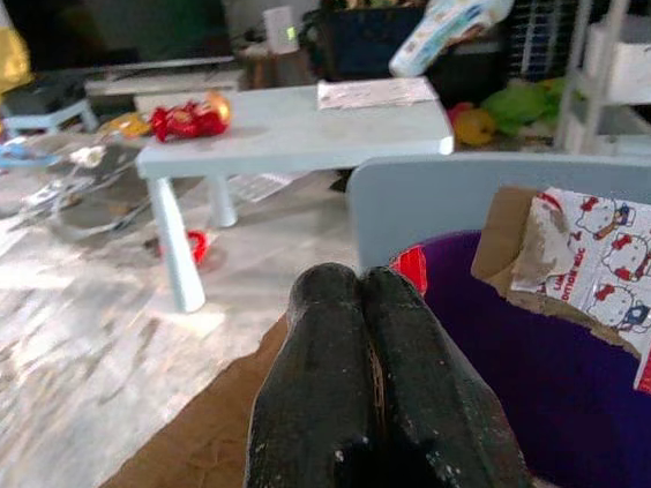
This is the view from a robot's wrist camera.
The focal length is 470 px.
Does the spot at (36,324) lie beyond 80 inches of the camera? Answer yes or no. no
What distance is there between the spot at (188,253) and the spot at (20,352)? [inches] About 19.2 inches, straight-line.
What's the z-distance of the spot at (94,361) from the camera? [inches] It's about 43.3 inches away.
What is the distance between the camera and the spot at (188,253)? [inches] About 45.1 inches from the camera.
